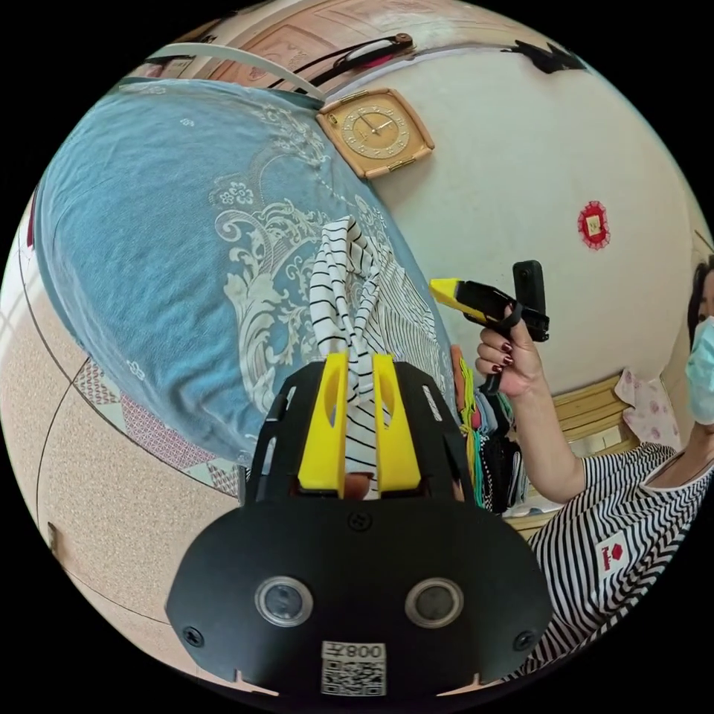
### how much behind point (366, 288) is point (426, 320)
0.401 m

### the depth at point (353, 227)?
0.378 m

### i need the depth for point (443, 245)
0.950 m

